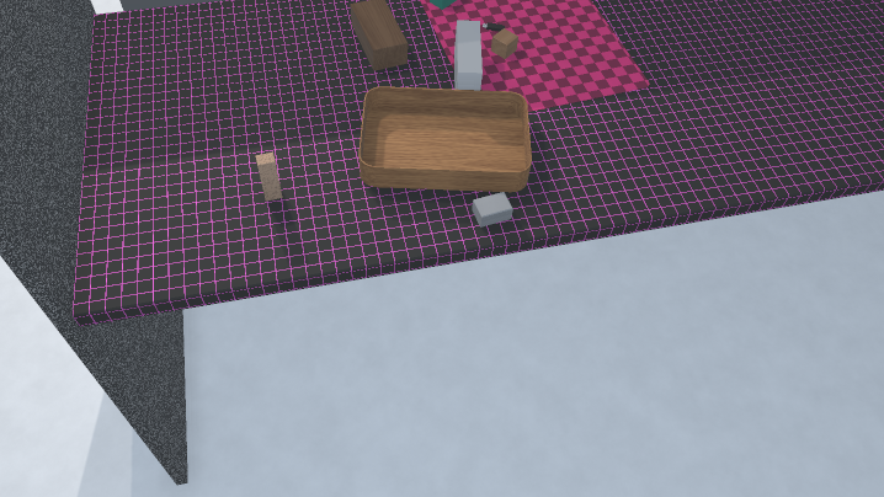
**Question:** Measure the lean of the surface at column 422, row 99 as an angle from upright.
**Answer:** 0 deg.

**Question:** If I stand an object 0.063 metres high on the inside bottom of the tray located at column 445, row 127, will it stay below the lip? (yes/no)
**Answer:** No.

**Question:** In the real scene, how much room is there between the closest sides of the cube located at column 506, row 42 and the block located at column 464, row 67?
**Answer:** 0.028 metres.

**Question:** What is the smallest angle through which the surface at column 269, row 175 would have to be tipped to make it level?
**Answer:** 90 deg.

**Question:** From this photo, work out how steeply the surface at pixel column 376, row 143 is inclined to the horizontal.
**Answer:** 0 deg.

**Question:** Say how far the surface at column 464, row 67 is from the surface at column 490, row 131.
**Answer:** 0.101 metres.

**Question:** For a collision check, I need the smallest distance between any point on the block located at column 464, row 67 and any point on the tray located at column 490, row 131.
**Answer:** 0.006 metres.

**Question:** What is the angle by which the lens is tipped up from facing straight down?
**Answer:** 35 deg.

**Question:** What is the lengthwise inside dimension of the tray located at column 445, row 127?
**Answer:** 0.234 metres.

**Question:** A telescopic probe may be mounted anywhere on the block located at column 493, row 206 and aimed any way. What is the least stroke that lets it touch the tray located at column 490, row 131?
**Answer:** 0.018 metres.

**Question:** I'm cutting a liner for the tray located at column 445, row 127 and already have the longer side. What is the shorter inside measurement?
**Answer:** 0.154 metres.

